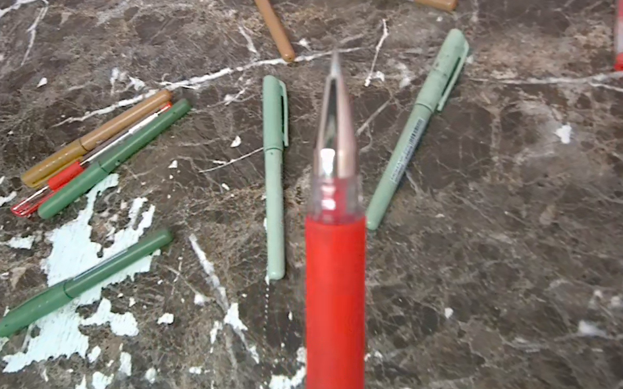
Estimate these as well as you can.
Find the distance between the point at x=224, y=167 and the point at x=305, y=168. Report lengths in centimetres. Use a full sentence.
The segment joining the point at x=224, y=167 and the point at x=305, y=168 has a length of 6.3 cm.
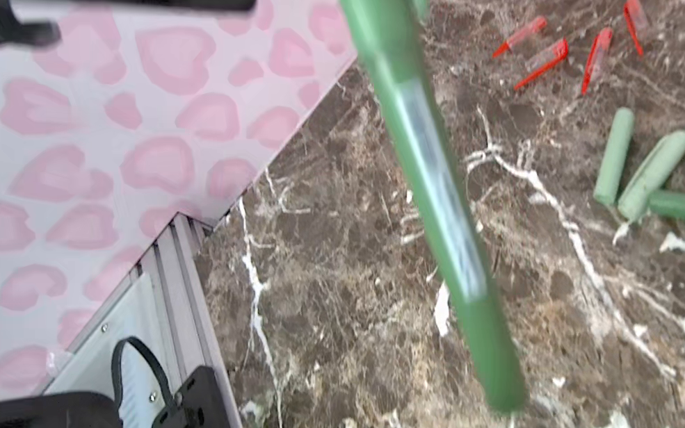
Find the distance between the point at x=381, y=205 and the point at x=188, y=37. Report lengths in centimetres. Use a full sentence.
The segment joining the point at x=381, y=205 and the point at x=188, y=37 has a length of 29.1 cm.
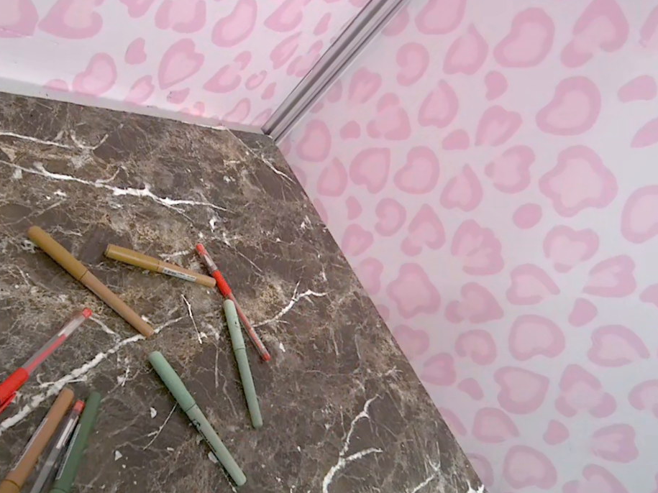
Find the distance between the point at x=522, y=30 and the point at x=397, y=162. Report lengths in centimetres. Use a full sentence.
The segment joining the point at x=522, y=30 and the point at x=397, y=162 has a length of 22.5 cm.
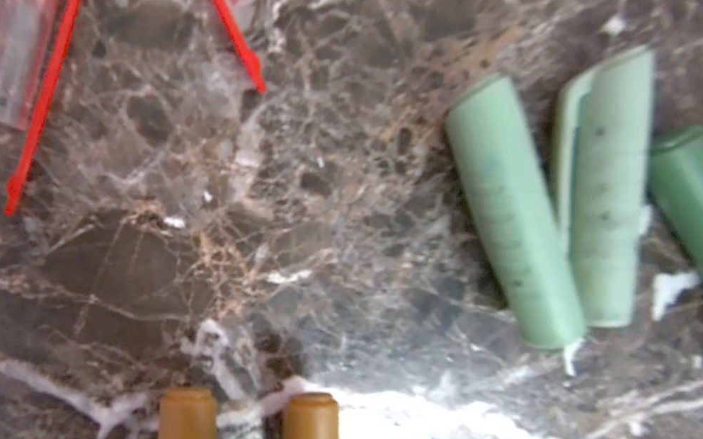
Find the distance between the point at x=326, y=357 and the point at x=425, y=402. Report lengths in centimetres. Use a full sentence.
The segment joining the point at x=326, y=357 and the point at x=425, y=402 has a length of 3.0 cm.
